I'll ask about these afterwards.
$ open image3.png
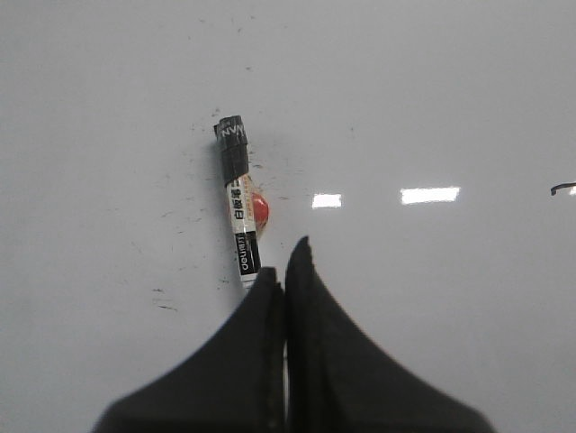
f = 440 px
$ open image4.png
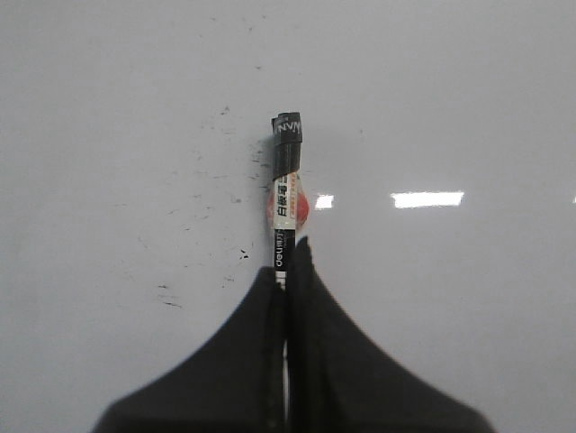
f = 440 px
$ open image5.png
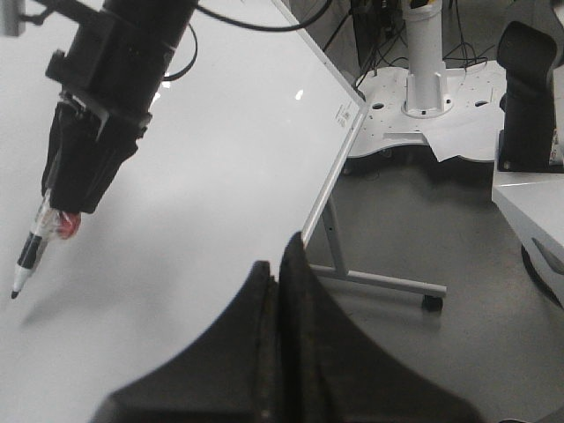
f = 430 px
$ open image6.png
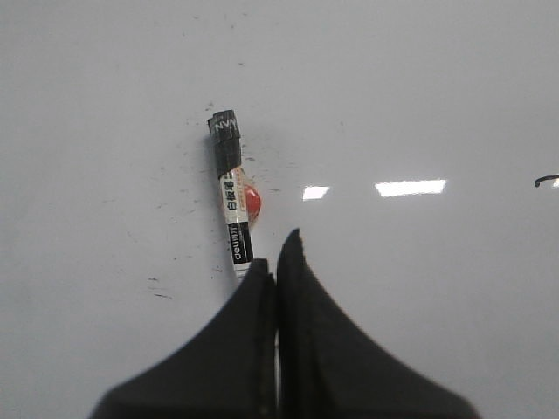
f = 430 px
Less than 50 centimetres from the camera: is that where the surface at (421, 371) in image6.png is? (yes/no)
yes
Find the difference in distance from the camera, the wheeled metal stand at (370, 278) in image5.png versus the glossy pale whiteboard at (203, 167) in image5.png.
79.6 centimetres
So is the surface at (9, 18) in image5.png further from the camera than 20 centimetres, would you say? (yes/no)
yes
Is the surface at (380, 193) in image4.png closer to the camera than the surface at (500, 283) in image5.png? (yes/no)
yes
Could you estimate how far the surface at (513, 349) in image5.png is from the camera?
115.1 centimetres
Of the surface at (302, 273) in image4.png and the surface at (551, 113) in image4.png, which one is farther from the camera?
the surface at (551, 113) in image4.png
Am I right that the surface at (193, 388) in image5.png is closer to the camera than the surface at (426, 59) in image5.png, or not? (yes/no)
yes
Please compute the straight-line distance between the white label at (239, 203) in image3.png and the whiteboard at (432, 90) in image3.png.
17.0 centimetres
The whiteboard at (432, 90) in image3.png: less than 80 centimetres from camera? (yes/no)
yes
